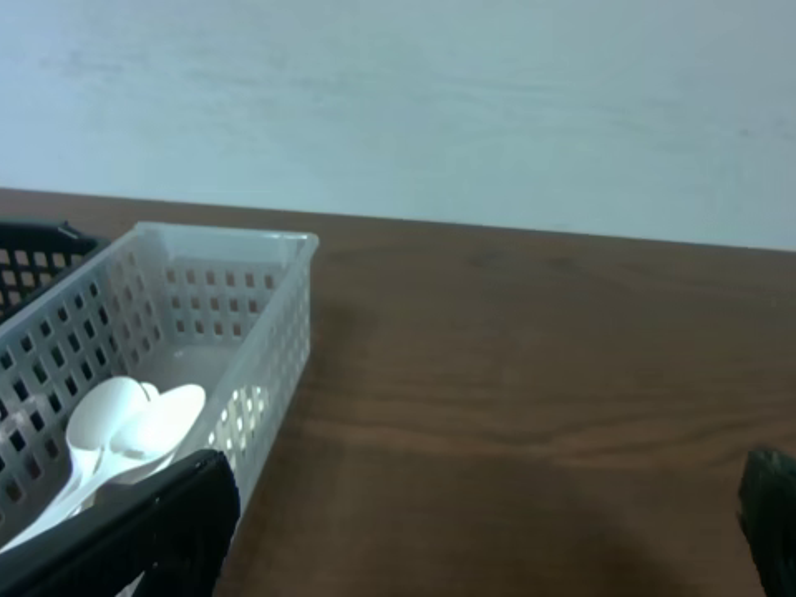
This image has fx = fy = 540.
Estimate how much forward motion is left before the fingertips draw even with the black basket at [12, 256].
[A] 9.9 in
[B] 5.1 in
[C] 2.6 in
[A]
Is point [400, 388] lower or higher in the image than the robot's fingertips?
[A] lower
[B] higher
[B]
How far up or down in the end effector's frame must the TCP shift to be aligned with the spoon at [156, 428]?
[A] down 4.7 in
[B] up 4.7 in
[A]
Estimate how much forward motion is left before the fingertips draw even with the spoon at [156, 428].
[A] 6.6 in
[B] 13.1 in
[A]
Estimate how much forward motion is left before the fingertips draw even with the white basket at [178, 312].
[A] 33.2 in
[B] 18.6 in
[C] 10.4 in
[C]
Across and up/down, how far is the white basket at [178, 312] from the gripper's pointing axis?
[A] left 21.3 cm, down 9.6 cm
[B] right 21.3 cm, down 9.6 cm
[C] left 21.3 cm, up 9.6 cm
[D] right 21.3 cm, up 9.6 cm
[A]
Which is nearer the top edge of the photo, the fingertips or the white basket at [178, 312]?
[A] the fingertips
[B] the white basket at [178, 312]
[B]
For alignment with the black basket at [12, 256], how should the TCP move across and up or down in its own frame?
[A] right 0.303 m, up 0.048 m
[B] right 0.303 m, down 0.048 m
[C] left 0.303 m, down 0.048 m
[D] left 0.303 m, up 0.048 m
[C]
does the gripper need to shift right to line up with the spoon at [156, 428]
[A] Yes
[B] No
[B]
